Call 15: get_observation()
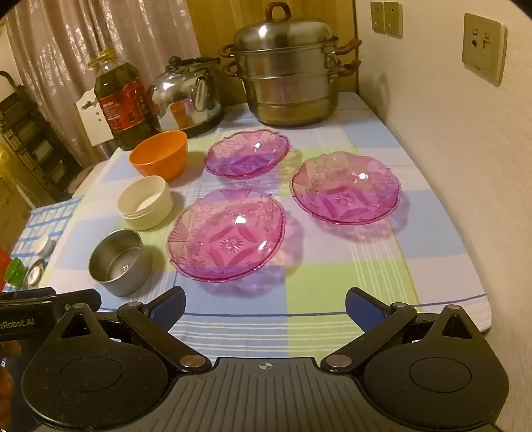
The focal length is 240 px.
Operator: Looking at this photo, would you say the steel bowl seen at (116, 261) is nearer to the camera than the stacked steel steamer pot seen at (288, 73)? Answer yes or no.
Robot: yes
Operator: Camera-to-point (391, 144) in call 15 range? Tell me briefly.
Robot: The camera is 50.5 cm from point (391, 144) in call 15.
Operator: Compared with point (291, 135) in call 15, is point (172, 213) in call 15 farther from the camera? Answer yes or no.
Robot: no
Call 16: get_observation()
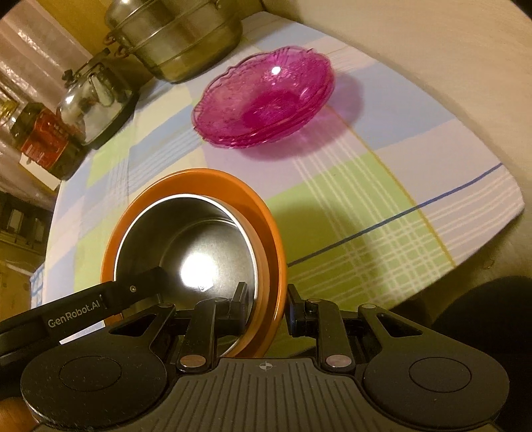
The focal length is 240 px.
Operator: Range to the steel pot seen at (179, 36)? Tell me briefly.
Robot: About 36.8 cm from the camera.
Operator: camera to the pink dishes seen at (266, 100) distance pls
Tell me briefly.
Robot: Roughly 31.1 cm from the viewpoint.
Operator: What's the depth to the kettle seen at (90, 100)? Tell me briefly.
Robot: Close to 45.3 cm.
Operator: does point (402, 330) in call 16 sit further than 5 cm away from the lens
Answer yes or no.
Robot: yes
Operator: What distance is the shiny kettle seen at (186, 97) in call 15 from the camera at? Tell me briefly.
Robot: 59.9 cm, roughly.
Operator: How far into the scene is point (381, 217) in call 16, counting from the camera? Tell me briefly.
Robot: Estimated at 20.2 cm.
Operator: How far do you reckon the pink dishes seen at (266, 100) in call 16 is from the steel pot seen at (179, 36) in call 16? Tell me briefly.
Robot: The distance is about 28.2 cm.
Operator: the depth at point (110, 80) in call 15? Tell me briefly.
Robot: Maybe 52.6 cm.
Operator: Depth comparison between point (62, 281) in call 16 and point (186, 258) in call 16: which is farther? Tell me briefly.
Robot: I'd go with point (62, 281) in call 16.
